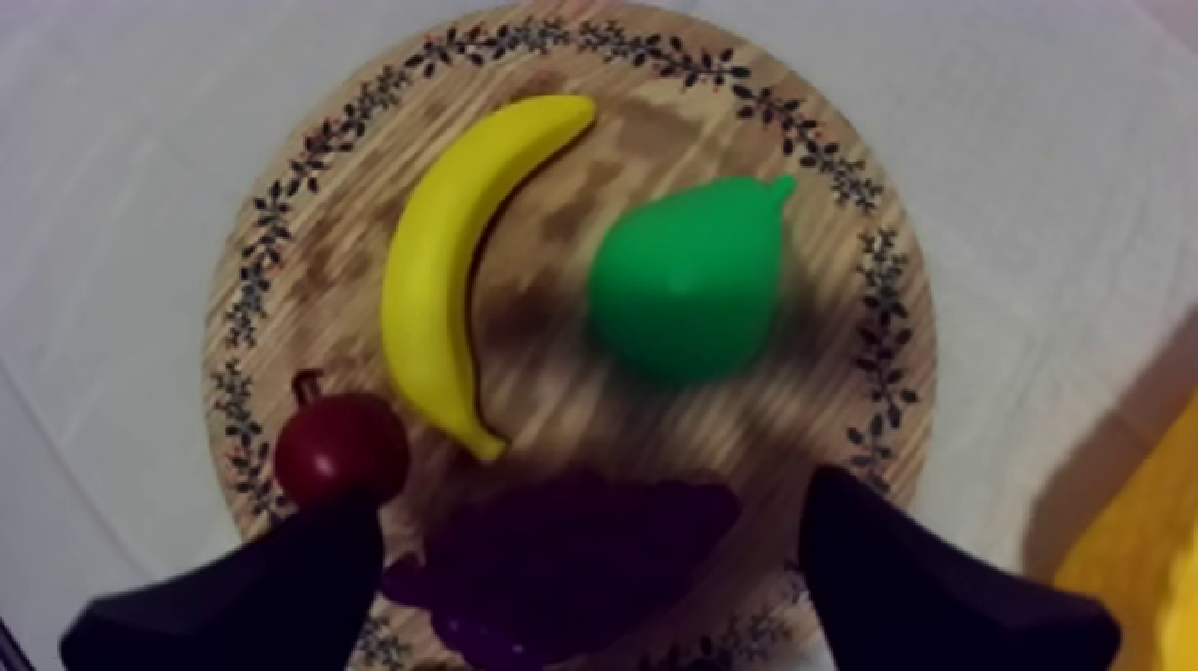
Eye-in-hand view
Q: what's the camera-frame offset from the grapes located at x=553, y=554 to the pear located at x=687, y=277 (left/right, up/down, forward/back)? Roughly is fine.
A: right: 43 mm, up: 90 mm and forward: 4 mm
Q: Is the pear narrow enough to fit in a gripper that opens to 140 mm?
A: yes
